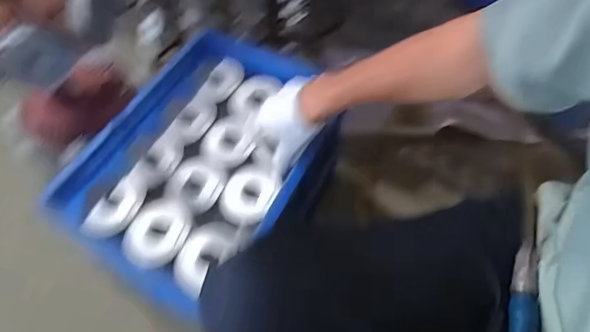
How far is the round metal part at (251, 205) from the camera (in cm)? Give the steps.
Endpoints: (262, 169), (232, 223)
Real size: about 9.4 cm
Apparent size = sqrt((262 - 232)^2 + (223 - 169)^2) = 62 px
Focal length: about 380 px
Depth = focal length * real size / apparent size = 380 * 9.4 / 62 = 57.6 cm
